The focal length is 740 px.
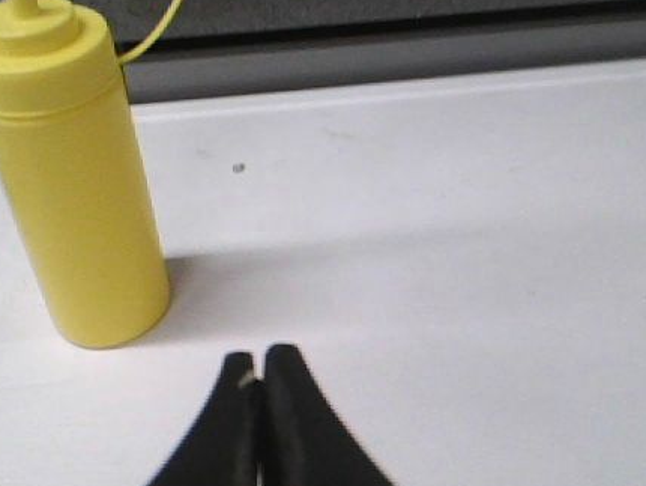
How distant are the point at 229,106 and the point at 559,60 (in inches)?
9.89

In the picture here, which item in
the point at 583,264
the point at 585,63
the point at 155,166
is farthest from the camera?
the point at 585,63

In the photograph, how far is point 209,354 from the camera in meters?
0.372

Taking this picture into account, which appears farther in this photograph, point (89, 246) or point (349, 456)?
point (89, 246)

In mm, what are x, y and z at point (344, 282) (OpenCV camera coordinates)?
(12, 21, 408)

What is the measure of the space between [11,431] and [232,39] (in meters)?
0.321

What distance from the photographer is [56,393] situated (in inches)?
13.99

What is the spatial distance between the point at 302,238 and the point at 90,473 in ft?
0.575

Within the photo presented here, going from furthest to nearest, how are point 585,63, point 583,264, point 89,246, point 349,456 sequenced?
1. point 585,63
2. point 583,264
3. point 89,246
4. point 349,456

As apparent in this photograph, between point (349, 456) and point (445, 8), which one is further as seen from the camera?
point (445, 8)

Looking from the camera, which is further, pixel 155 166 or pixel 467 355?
pixel 155 166

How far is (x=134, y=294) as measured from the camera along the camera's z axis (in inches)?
14.21

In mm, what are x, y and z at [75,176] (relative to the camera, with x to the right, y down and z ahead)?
(-102, -27, 298)

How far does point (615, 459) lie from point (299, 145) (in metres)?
0.271

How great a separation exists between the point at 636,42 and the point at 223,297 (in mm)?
376

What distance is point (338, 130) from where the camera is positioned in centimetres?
51.6

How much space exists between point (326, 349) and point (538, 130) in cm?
23.4

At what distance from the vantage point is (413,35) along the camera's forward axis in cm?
55.3

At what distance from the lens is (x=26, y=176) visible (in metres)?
0.295

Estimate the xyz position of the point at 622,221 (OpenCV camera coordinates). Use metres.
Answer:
(0.169, -0.013, 0.439)

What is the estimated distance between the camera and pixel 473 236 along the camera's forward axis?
432 mm

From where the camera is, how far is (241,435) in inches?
3.41

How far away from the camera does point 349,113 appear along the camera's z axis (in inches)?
20.84
